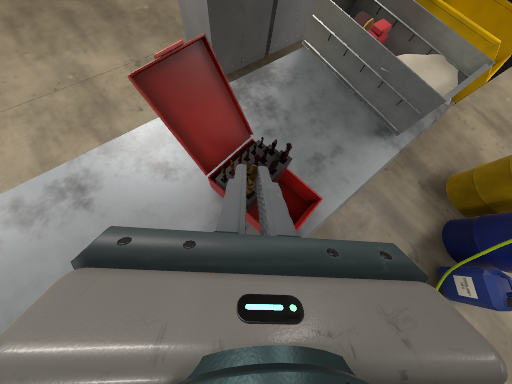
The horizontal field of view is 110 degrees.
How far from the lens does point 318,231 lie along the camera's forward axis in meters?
1.335

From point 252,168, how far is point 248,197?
9.9 cm

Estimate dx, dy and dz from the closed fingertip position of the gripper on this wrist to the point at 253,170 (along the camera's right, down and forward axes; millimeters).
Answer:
(3, -3, -17)

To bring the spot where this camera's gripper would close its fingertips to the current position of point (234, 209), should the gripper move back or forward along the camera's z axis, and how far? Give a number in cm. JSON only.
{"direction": "back", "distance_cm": 9.2}

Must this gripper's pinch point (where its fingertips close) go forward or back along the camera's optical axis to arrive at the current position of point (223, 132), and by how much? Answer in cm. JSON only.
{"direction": "forward", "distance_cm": 10.0}

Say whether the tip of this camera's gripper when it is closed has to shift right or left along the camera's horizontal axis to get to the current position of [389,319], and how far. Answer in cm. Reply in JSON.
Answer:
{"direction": "right", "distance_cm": 4.4}

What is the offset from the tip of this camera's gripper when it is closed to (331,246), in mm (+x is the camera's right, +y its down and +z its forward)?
(38, 44, -129)

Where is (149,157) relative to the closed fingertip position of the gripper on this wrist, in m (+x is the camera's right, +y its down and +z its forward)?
(-0.212, -0.051, 0.159)

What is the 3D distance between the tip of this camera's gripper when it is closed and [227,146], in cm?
13.6

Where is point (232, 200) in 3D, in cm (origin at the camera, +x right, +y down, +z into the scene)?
(-1.6, 0.6, 12.5)

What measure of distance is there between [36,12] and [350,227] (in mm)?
3415

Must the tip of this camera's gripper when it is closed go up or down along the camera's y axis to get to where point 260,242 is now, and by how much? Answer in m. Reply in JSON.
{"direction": "down", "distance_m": 0.041}

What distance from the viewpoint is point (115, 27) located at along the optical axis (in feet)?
5.698

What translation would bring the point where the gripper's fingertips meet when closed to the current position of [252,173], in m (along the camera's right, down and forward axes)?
(0.002, 0.000, -0.016)

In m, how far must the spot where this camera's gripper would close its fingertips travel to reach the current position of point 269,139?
0.232

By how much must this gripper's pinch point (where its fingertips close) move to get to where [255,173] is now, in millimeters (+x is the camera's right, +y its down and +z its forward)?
(5, -1, -7)

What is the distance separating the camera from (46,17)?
1678 mm

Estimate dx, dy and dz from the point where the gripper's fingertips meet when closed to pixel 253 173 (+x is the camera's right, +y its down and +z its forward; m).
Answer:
(0.003, -0.001, -0.009)

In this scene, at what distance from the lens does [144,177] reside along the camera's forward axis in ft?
1.156

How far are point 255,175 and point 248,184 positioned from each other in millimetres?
21
